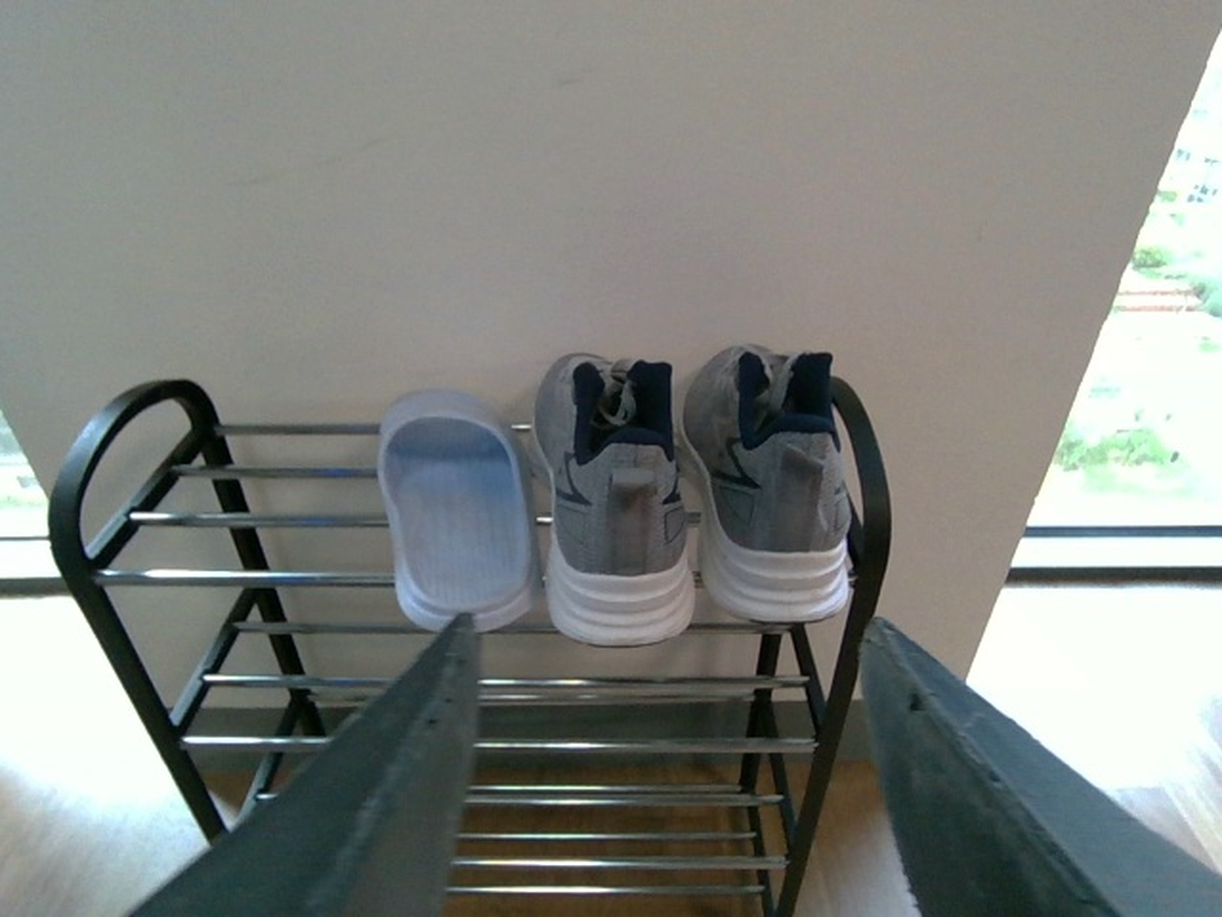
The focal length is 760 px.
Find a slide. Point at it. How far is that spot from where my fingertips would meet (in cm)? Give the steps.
Where the fingertips would meet: at (670, 638), depth: about 10.0 cm
Slide: at (457, 509), depth: about 48.6 cm
Forward = object depth - fingertip depth = 48.6 - 10.0 = 38.6 cm
Right of the fingertips: about -10.6 cm
Down from the fingertips: about 0.4 cm
Total distance = sqrt(forward^2 + right^2 + down^2) = sqrt(38.6^2 + (-10.6)^2 + 0.4^2) = 40.0 cm
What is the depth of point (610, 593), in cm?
37.5
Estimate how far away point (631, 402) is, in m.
0.444
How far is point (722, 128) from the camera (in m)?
0.500
